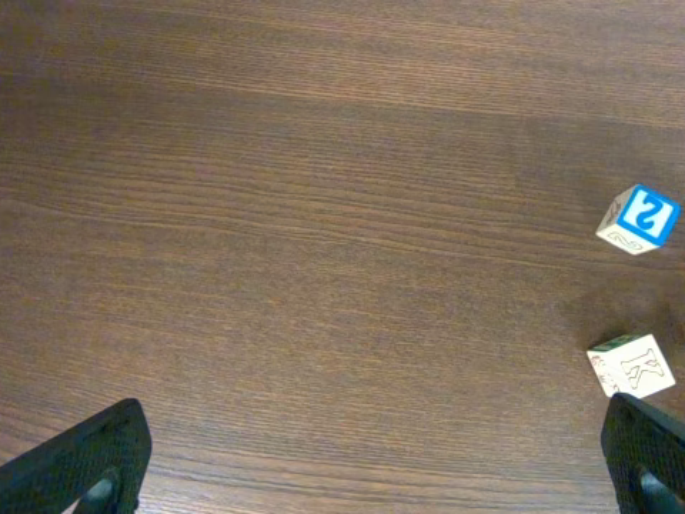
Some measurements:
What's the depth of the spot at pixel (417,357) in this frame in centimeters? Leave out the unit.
29.9
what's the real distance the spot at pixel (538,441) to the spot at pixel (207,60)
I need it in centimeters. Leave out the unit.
35.5
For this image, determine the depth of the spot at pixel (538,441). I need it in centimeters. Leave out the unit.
27.9
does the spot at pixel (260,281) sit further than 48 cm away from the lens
no
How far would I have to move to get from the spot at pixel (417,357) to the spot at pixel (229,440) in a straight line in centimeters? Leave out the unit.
13.3
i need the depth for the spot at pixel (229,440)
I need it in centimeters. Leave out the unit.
30.5
